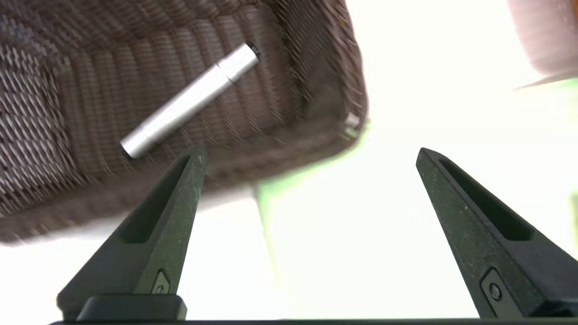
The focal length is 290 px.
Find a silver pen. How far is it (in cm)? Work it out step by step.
Position in the image: (189, 99)
Edges: (125, 152), (256, 48)
Span in pixels = √((256 − 125)² + (152 − 48)²) = 167 px
True span ≈ 15.9 cm
Depth = focal length × true span / span in pixels = 290 × 15.9 / 167 = 27.6 cm
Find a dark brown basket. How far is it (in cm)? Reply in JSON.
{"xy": [68, 90], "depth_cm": 28.9}
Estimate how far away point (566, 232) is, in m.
0.254
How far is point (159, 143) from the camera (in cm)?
28.1
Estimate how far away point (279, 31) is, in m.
0.284
